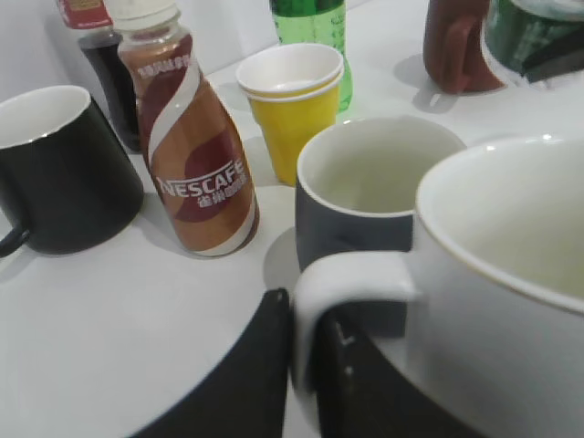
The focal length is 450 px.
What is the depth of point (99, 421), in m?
0.212
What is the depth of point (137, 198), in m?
0.330
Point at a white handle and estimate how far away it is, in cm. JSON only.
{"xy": [351, 283], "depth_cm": 9.5}
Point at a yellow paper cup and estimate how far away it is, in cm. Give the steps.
Pixel: (292, 100)
Endpoints: (259, 125), (339, 93)
Size in the image = sqrt((339 - 259)^2 + (125 - 93)^2) = 86 px
Real size ≈ 5.8 cm
Distance = focal length * real size / size in the image = 450 * 5.8 / 86 = 30.3 cm
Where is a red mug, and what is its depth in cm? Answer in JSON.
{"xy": [457, 46], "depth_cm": 35.6}
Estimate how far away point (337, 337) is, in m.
0.091
